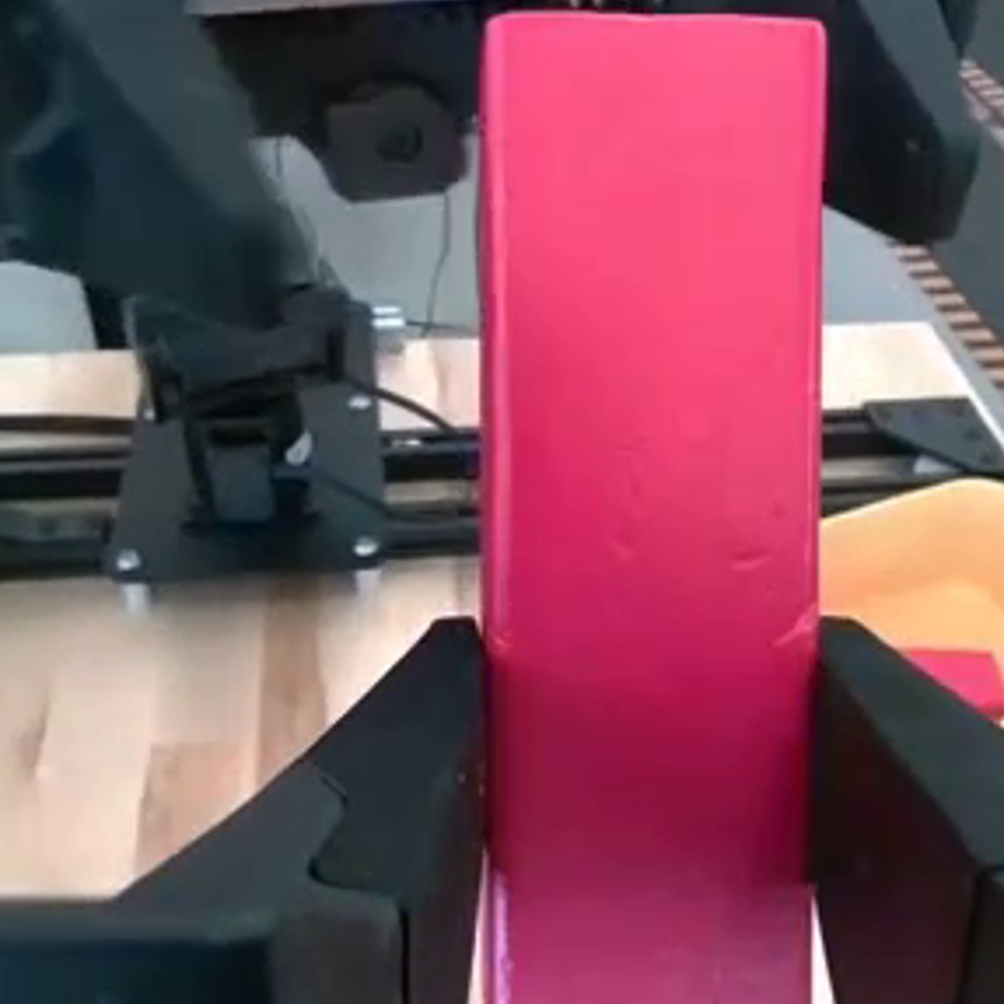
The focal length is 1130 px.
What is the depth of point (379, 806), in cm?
6.9
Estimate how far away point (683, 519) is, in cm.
9.6
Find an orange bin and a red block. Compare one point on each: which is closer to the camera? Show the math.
Orange bin: at (956, 564), depth ≈ 53.4 cm
Red block: at (645, 110), depth ≈ 9.3 cm
Comparison: 9.3 < 53.4
Answer: red block
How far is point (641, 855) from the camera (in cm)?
9.8
